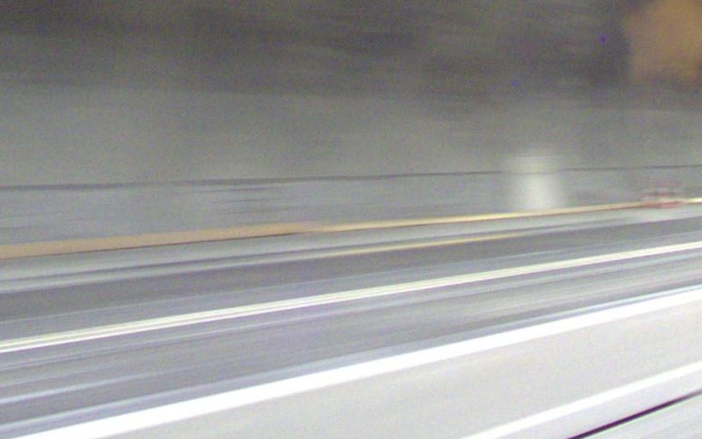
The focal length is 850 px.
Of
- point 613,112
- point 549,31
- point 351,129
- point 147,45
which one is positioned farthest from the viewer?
point 613,112

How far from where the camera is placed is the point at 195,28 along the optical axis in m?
10.7

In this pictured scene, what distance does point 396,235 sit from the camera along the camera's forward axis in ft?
37.6

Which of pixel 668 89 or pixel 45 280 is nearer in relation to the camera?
pixel 45 280

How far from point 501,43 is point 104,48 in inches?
263

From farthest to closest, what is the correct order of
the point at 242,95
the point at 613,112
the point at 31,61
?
the point at 613,112 > the point at 242,95 > the point at 31,61

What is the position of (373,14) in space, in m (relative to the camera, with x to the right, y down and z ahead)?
(0.33, -2.90, 12.21)

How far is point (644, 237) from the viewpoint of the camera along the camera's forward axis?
38.3 feet

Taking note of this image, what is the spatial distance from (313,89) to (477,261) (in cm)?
387

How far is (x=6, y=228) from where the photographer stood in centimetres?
980

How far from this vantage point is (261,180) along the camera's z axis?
11.7 meters

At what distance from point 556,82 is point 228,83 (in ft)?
21.8

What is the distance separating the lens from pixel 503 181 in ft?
47.4

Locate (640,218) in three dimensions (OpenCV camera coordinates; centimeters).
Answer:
(490, 0, 1408)

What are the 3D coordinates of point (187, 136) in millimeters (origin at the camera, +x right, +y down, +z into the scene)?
(-2090, -1037, 11040)

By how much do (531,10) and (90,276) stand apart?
28.3 ft

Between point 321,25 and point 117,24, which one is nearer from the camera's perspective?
point 117,24

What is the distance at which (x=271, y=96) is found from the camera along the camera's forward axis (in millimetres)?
11681

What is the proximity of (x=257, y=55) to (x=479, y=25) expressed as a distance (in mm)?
4035

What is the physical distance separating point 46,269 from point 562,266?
5.37m

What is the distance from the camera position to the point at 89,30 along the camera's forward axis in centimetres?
1004

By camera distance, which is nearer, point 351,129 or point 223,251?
point 223,251

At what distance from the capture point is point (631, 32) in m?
15.7
